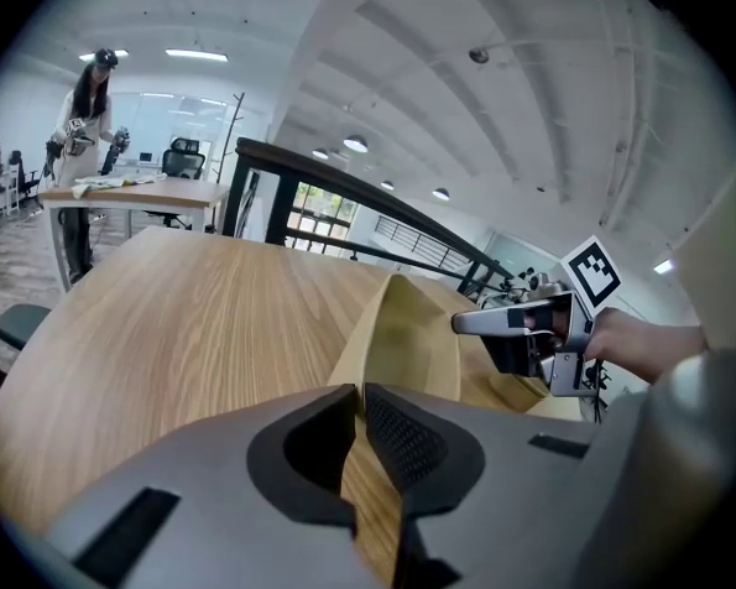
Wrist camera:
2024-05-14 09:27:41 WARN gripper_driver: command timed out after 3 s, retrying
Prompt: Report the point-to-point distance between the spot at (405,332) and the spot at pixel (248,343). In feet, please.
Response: approximately 0.6 feet

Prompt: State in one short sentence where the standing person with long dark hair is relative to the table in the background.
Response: The person is standing next to the table in the background.

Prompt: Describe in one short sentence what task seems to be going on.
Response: Someone seems to be using hand-held grippers to handle a pale yellow object on a wooden table.

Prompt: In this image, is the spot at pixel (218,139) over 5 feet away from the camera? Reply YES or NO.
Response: YES

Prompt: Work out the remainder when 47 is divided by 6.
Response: 5

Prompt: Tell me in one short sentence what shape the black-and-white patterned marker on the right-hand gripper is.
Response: The marker is square.

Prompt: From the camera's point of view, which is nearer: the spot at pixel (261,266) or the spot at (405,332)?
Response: the spot at (405,332)

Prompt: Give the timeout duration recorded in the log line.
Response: 3 s

